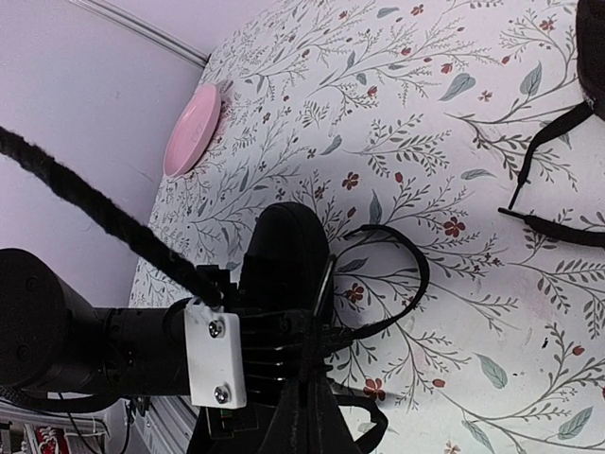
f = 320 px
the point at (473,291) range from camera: 17 centimeters.
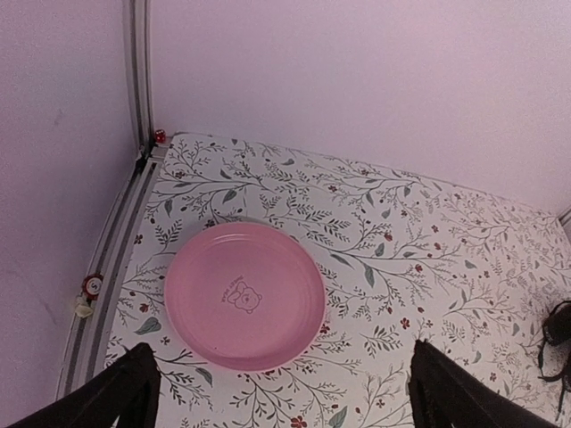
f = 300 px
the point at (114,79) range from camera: 37 centimeters.
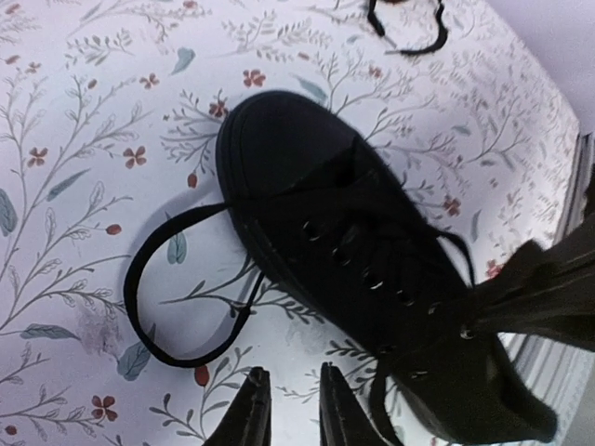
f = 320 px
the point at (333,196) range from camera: 13 centimeters.
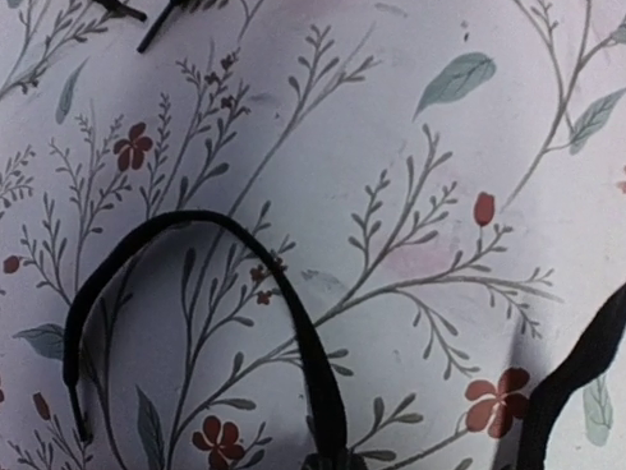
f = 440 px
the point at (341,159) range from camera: 11 centimeters.
